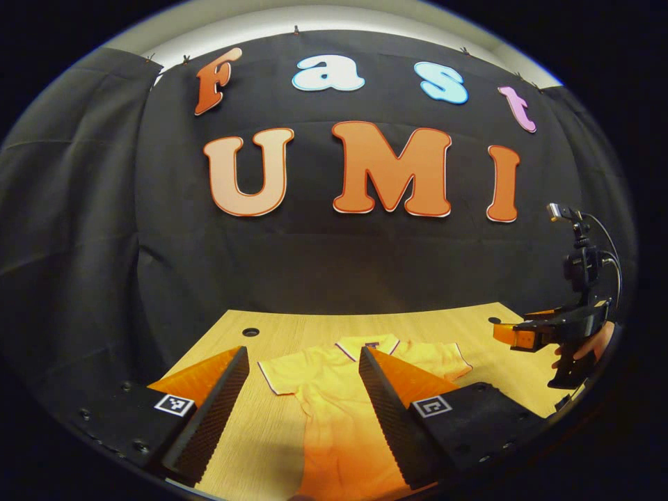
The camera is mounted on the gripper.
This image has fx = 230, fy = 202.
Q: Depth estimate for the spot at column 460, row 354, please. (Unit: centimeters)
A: 46.5 cm.
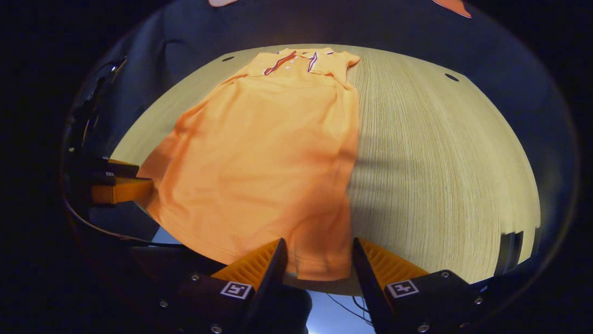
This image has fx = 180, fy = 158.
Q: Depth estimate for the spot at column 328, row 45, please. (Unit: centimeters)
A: 49.3 cm.
